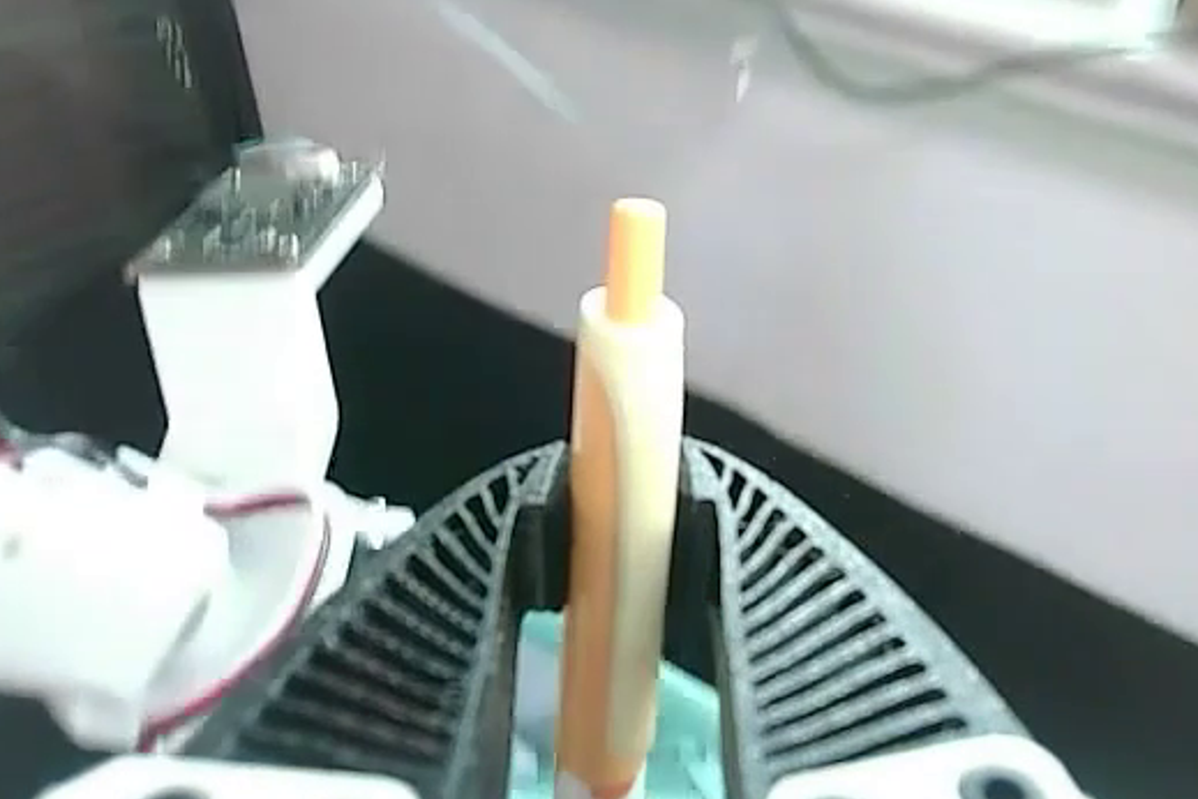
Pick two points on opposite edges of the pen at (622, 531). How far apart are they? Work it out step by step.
Real size ≈ 1.3 cm
Opposite edges: (569, 529), (673, 534)
Size in the image = √((673 - 569)² + (534 - 529)²) = 104 px
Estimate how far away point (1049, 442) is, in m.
0.475
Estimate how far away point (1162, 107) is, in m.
0.366
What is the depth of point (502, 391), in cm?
60.8
